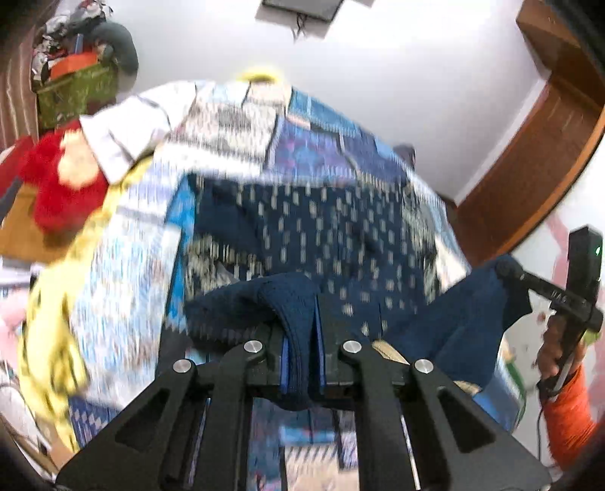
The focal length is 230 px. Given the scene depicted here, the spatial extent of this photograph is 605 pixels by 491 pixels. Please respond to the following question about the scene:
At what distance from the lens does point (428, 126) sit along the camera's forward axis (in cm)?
145.2

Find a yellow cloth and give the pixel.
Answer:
[53, 340]

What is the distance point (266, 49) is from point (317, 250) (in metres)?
1.325

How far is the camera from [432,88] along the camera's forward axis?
3.922 ft

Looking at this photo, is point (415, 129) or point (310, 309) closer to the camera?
point (310, 309)

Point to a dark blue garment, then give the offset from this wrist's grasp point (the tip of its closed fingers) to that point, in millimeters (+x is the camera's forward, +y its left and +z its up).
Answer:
(321, 234), offset (246, -30, 49)

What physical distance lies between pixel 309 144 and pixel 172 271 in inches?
19.48

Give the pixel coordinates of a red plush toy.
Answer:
(61, 189)

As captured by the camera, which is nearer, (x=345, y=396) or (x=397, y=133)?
(x=345, y=396)

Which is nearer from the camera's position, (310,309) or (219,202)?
(310,309)

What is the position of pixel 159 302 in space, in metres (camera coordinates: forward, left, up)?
(0.237, 0.176, -0.072)

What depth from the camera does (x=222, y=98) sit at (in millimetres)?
539

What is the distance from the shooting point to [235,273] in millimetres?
320

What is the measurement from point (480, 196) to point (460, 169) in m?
0.353

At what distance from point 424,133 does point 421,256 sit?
1.590m

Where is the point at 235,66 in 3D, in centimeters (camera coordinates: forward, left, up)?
(104.7, 40.8, 106.1)

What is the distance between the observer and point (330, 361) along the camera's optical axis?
69mm

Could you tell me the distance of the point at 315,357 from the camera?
0.079m

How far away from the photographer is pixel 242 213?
0.357 meters

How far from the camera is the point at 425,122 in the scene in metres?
1.432
